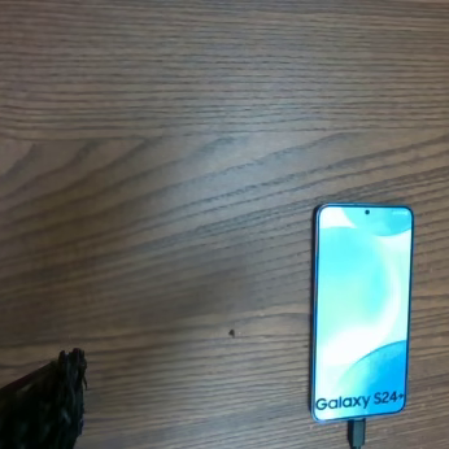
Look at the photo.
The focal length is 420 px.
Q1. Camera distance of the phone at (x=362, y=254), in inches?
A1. 11.9 in.

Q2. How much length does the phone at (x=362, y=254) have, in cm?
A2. 15.7 cm.

